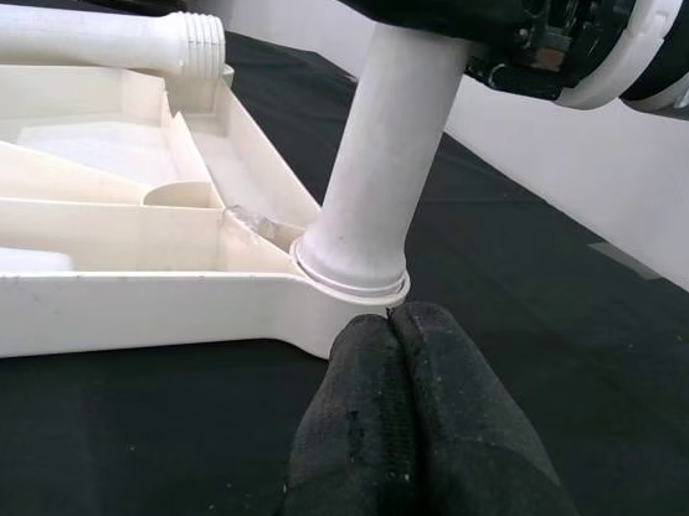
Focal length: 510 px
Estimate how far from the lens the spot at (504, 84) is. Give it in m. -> 0.177 m
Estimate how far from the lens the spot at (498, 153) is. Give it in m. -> 0.576 m
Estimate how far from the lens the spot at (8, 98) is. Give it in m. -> 0.342 m
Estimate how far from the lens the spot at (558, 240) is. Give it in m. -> 0.441 m
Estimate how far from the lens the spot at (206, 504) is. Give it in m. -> 0.165 m
